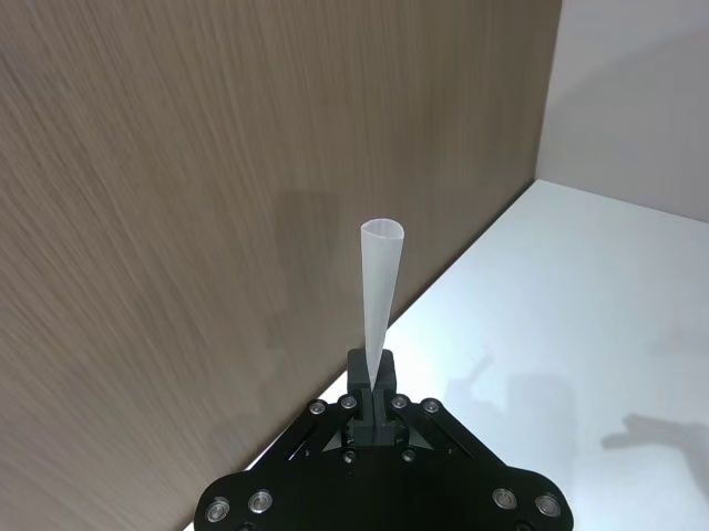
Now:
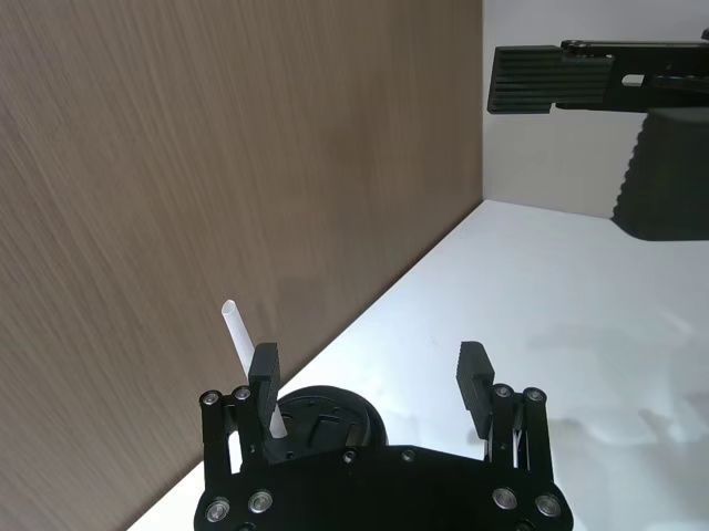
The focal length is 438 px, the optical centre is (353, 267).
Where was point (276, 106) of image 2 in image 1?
[350, 105]
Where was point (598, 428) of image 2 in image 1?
[661, 460]
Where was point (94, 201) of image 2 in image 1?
[165, 229]
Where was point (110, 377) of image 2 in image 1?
[177, 396]
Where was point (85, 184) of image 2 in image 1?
[157, 211]
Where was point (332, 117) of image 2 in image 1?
[405, 110]
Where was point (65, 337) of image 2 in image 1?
[137, 366]
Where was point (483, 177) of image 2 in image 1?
[540, 156]
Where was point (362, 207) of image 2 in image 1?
[423, 201]
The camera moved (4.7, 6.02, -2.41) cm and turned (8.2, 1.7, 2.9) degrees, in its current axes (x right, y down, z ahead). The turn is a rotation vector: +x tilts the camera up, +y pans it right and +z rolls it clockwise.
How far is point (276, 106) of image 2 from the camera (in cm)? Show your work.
Same point in image 1: (350, 105)
Lens distortion: small
With the camera's turn undone = (350, 105) rotated by (-8.2, -1.7, -2.9) degrees = (331, 174)
Parallax in y = 174 - 106 = 68 px
Pixels from centre = 174 - 267 = -93 px
Depth = (focal length · move down - pixels from centre · move ahead) / parallax = (438 · 6.02 - (-93) · (-2.41)) / 68 = (2636.76 - 224.13) / 68 = 2412.63 / 68 = 35.5 cm
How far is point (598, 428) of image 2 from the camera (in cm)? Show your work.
Same point in image 1: (661, 460)
Lens distortion: small
With the camera's turn undone = (661, 460) rotated by (-8.2, -1.7, -2.9) degrees = (675, 518)
Parallax in y = 518 - 428 = 90 px
Pixels from centre = 518 - 267 = 251 px
Depth = (focal length · move down - pixels from centre · move ahead) / parallax = (438 · 6.02 - 251 · (-2.41)) / 90 = (2636.76 - (-604.91)) / 90 = 3241.67 / 90 = 36.0 cm
